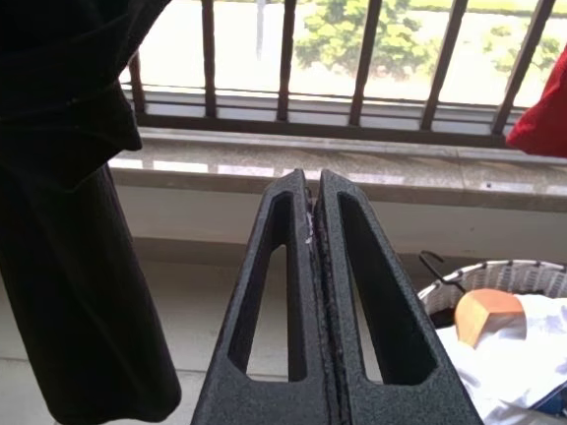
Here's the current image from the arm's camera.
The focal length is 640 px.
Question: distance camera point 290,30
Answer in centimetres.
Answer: 114.5 centimetres.

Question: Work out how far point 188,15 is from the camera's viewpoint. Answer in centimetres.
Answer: 113.2 centimetres.

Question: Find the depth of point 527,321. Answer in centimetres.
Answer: 90.1 centimetres.

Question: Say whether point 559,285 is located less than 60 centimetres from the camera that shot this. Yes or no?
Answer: No.

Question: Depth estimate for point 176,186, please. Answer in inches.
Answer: 47.8 inches.

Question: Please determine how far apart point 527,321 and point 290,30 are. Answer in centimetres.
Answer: 62.7 centimetres.

